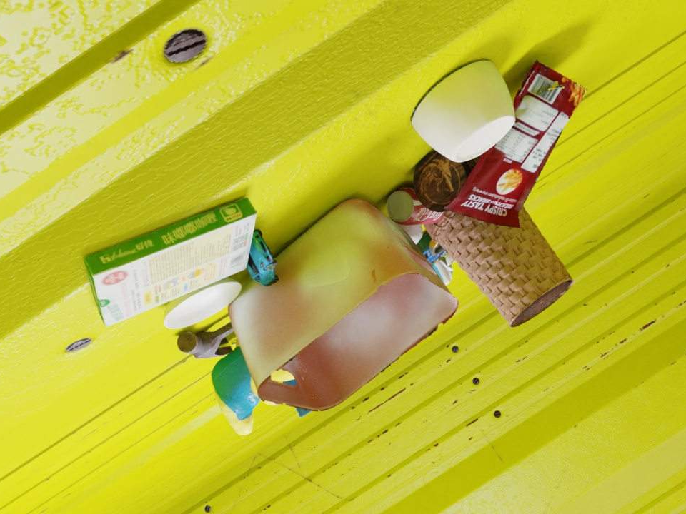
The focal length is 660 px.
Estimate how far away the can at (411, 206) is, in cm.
94.2
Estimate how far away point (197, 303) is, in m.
0.80
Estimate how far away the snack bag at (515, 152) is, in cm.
82.7
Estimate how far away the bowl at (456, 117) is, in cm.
73.9
